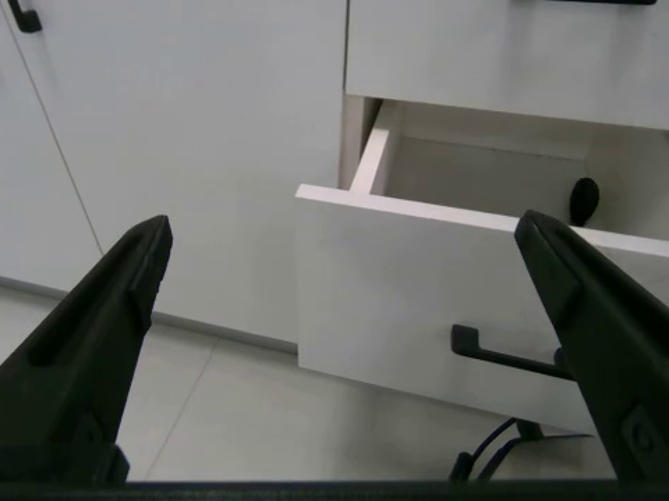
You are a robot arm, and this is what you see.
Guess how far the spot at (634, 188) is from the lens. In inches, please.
20.5 in

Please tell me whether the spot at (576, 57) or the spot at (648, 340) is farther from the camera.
the spot at (576, 57)

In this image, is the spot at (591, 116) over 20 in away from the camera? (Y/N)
N

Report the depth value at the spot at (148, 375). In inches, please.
30.2 in

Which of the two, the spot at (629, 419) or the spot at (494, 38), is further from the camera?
the spot at (494, 38)

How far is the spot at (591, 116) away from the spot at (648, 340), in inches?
15.7 in

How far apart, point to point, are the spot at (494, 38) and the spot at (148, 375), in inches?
28.0 in

